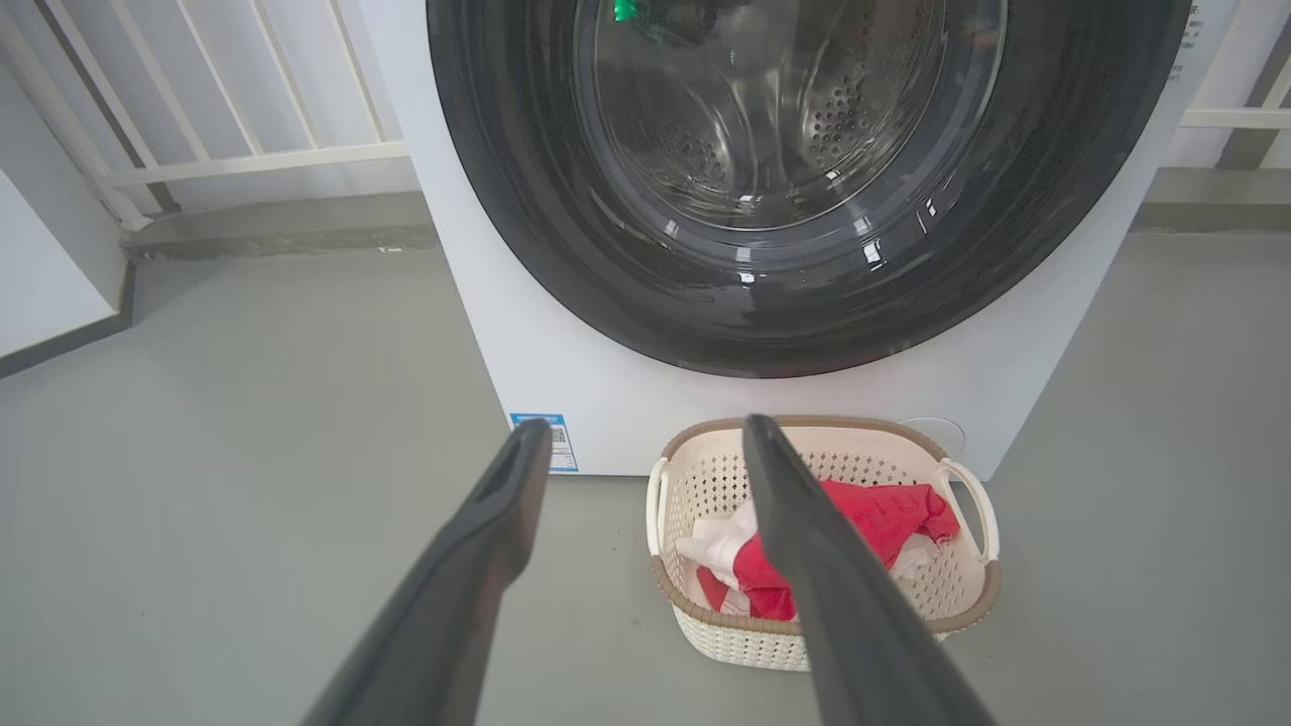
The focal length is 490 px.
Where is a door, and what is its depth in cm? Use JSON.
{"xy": [706, 324], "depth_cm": 46.2}
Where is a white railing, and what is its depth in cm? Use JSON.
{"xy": [251, 161], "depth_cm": 131.9}
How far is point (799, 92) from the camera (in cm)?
39.1
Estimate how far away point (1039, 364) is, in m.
0.497
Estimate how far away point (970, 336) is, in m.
0.481
